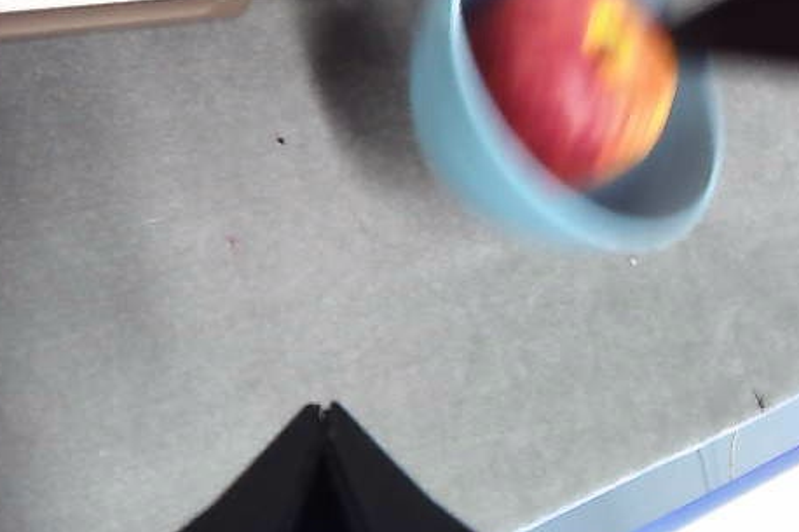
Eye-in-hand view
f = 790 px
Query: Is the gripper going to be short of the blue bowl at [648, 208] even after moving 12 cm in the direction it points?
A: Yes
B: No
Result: A
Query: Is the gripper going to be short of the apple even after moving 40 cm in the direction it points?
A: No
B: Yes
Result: A
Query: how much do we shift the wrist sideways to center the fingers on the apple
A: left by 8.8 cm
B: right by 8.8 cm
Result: B
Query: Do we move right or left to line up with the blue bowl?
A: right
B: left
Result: A
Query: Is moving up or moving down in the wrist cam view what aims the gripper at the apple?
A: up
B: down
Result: A
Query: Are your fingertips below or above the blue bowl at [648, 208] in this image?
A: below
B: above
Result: A
